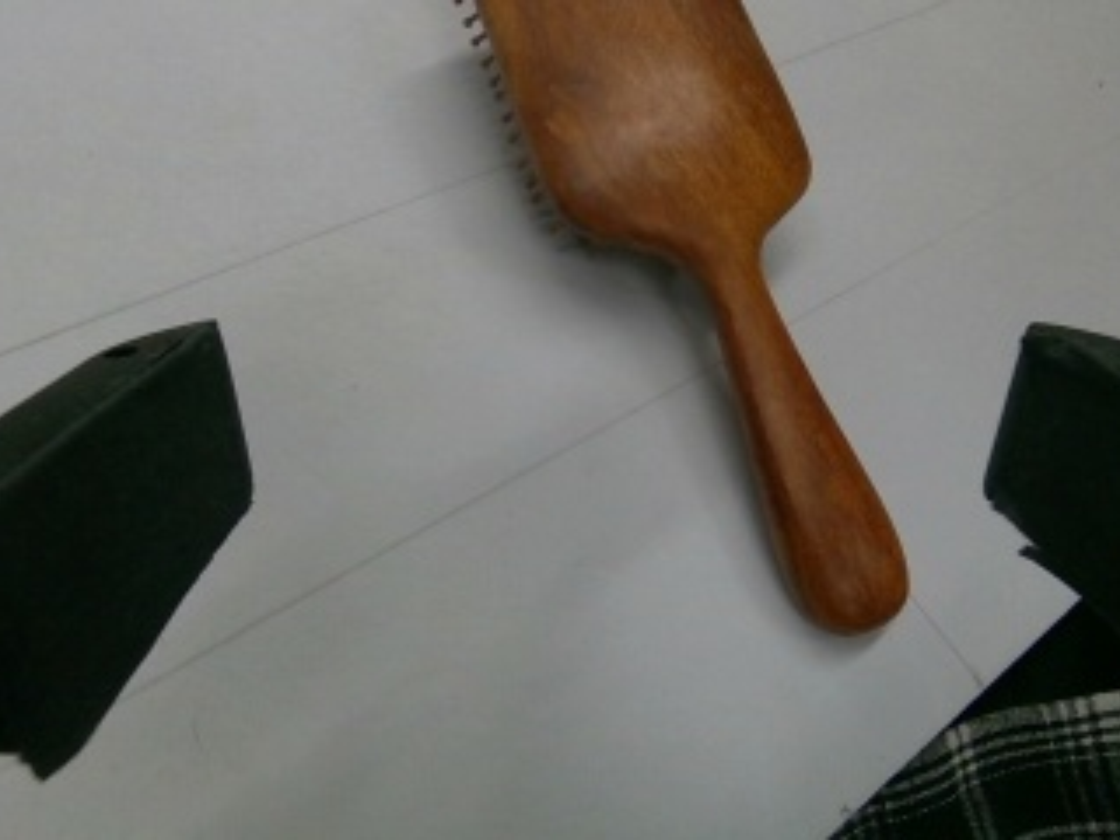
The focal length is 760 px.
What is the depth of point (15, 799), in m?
0.147
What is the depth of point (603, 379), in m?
0.213
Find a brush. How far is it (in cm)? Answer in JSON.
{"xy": [649, 117], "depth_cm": 20.5}
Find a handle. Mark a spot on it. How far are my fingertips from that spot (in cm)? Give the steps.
Where the fingertips would meet: at (597, 387), depth ≈ 10.8 cm
Handle: at (834, 533), depth ≈ 18.3 cm
Ahead = object depth - fingertip depth = 18.3 - 10.8 = 7.5 cm
Right of the fingertips ≈ 6.1 cm
Down from the fingertips ≈ 3.2 cm
Total distance = sqrt(ahead^2 + right^2 + down^2) = sqrt(7.5^2 + 6.1^2 + 3.2^2) = 10.2 cm
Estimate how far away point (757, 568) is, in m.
0.195
